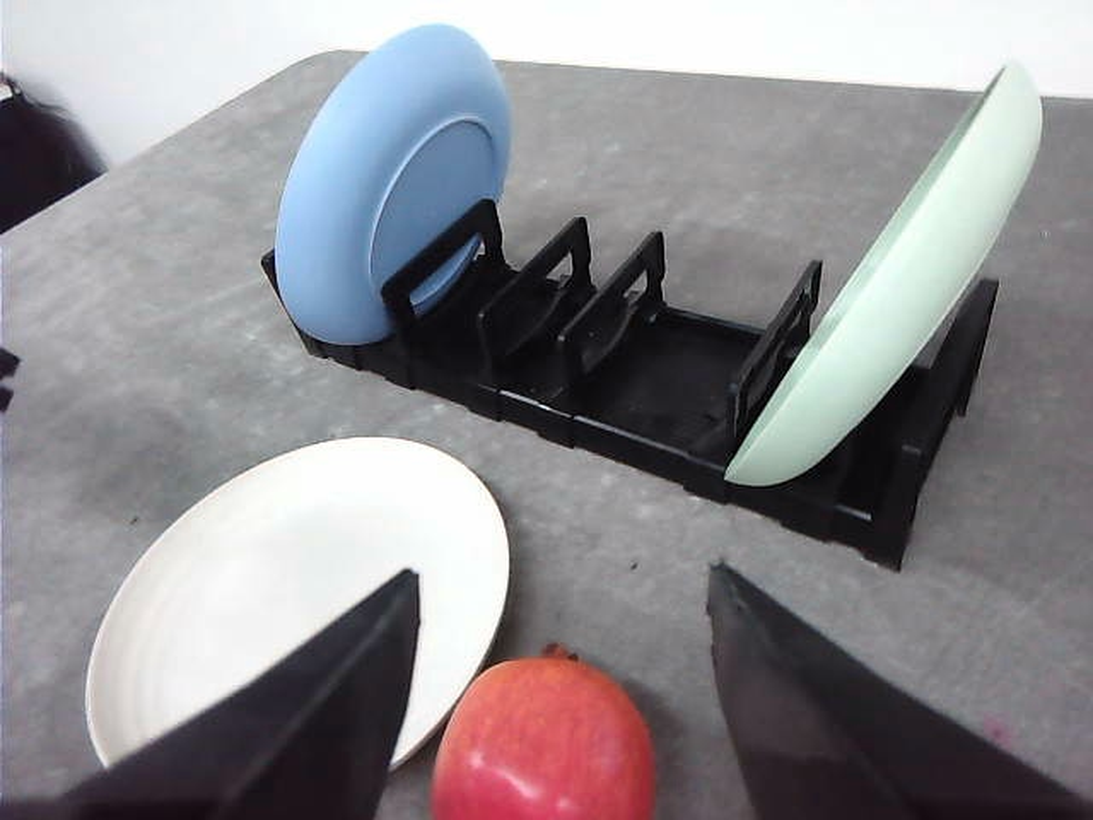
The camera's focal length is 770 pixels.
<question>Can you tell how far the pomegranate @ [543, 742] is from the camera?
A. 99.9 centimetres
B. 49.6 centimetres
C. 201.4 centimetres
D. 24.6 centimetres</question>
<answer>D. 24.6 centimetres</answer>
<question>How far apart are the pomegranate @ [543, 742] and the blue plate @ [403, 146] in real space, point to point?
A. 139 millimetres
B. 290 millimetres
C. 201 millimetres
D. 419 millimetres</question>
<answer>B. 290 millimetres</answer>
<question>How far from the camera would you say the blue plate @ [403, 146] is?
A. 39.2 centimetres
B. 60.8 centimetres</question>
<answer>A. 39.2 centimetres</answer>
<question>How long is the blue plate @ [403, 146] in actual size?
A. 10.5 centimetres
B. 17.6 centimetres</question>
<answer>B. 17.6 centimetres</answer>
